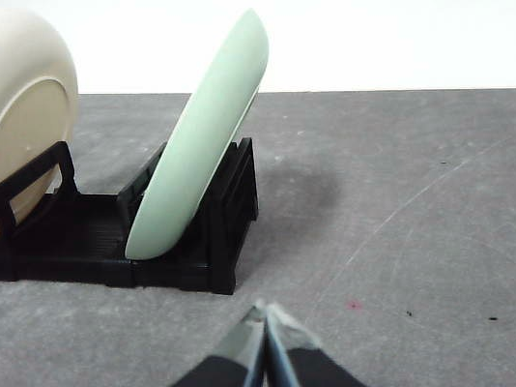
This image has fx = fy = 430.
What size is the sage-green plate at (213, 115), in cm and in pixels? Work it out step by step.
Real span ~ 17.0 cm
Edge pixels: (140, 258), (260, 21)
Span in the image = sqrt((260 - 140)**2 + (258 - 21)**2) = 266 px
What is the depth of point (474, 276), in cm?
32.5
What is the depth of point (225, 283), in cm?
32.3
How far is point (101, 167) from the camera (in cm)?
53.6
